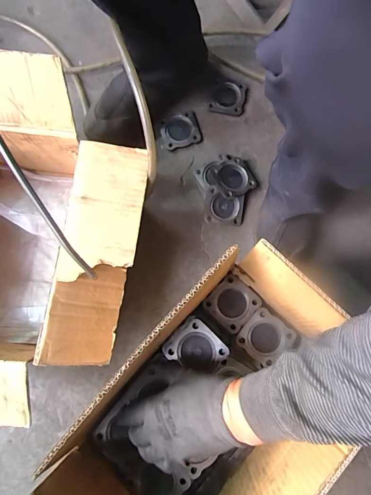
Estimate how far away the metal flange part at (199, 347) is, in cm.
48.0
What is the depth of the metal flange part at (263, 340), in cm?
51.4
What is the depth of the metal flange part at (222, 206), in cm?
62.8
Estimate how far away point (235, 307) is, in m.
0.520
